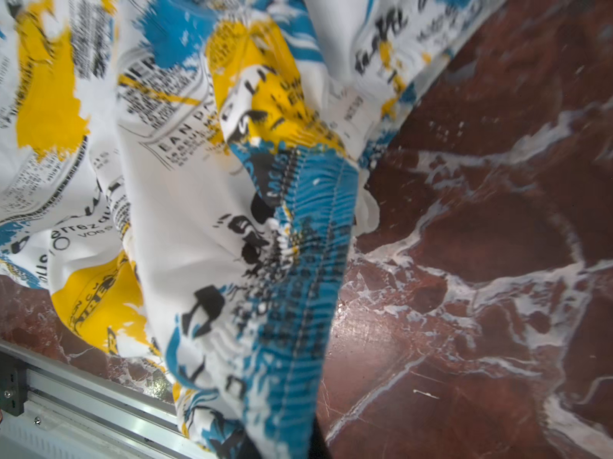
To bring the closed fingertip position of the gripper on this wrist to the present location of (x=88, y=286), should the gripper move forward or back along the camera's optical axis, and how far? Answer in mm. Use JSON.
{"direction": "forward", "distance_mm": 51}

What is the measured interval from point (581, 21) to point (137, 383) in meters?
0.444

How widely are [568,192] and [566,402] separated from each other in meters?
0.128

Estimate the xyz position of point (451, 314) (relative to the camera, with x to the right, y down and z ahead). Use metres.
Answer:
(0.102, 0.057, 0.196)

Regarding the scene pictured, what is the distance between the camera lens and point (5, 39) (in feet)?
0.715

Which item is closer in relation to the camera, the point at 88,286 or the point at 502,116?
the point at 88,286

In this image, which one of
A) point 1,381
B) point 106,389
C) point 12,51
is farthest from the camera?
point 1,381

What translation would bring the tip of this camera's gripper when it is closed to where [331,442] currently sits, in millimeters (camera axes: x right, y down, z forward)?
(32, 120, 131)

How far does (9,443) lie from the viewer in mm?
318

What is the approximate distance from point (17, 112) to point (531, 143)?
42.0 cm

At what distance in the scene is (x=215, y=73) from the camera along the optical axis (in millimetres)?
113

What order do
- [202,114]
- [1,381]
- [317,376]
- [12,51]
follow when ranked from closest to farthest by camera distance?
[317,376] < [202,114] < [12,51] < [1,381]

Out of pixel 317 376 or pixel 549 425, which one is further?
pixel 549 425

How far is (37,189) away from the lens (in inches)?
7.85

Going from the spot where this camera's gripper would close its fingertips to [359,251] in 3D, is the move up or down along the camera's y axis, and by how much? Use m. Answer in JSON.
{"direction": "up", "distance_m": 0.035}

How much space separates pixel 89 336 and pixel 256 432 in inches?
5.37

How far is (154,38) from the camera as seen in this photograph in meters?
0.146

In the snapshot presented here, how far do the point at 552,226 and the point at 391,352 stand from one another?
0.130 m

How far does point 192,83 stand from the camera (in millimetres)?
137

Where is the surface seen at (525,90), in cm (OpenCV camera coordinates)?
(13.3, -8.0, 17.4)

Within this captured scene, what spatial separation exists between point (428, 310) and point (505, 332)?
48 millimetres

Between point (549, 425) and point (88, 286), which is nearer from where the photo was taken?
point (88, 286)

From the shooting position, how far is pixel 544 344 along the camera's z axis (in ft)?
0.614

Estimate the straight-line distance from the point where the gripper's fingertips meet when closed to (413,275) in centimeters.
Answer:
13.8

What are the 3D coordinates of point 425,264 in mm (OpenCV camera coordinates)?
(84, 24, 196)

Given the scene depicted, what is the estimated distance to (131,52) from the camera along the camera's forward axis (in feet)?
0.462

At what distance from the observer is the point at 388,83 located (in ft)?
0.487
